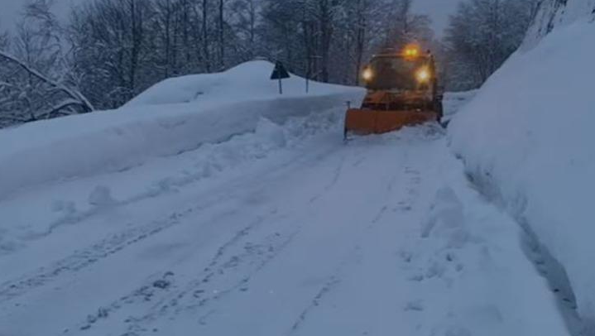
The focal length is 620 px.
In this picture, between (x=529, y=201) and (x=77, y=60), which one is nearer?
(x=529, y=201)

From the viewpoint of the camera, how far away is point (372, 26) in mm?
56665

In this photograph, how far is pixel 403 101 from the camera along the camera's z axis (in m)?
15.6

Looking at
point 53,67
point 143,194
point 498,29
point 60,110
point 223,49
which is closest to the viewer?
point 143,194

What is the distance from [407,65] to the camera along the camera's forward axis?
54.3 ft

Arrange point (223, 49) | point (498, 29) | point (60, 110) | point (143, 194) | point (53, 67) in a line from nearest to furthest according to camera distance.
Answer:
point (143, 194)
point (60, 110)
point (53, 67)
point (223, 49)
point (498, 29)

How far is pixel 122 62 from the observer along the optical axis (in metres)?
48.5

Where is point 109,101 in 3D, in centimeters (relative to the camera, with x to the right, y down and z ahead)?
(-1378, -489, 4503)

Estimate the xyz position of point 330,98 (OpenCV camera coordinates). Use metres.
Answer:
(1.18, -2.47, 21.94)

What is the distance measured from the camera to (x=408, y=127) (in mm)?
14491

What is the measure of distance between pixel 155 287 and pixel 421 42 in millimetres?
71053

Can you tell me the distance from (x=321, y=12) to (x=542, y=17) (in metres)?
30.2

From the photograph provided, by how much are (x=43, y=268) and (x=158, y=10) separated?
5265cm

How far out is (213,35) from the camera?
54.3m

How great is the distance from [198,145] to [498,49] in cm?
5808

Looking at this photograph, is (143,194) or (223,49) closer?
(143,194)

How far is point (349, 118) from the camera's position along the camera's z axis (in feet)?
47.2

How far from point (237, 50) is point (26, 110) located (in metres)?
26.8

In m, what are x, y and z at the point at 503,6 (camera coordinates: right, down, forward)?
(22.65, -17.79, 67.61)

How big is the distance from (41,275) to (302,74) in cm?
4792

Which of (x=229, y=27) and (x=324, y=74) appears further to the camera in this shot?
(x=229, y=27)

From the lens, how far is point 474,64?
69392 millimetres

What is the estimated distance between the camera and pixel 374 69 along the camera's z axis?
16.6m
